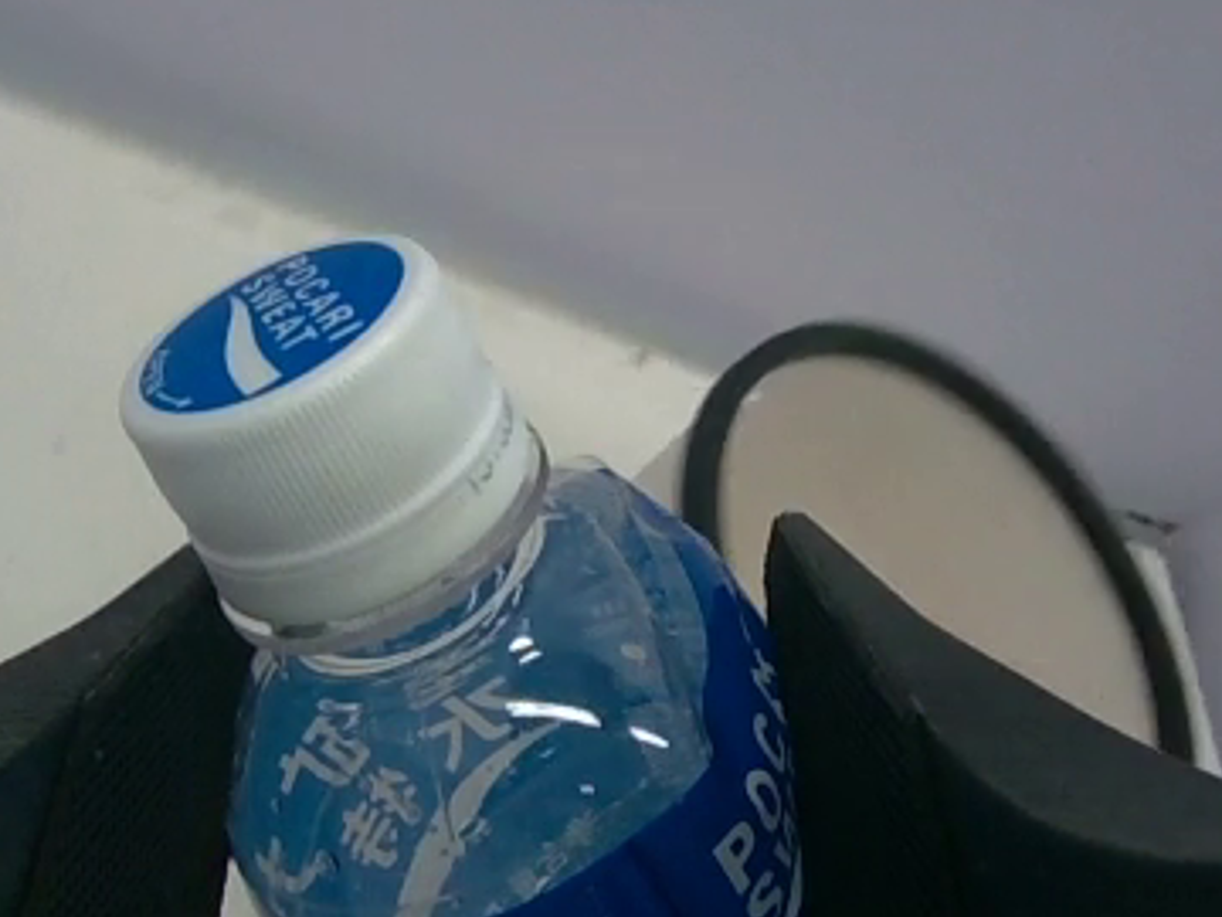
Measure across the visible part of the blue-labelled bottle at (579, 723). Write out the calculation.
Physical span ≈ 5.3 cm
Opposite edges: (233, 812), (773, 674)
Span in the image = √((773 - 233)² + (812 - 674)²) = 557 px
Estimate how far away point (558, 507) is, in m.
0.128
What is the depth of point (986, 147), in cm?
66.2
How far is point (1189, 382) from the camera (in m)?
0.818
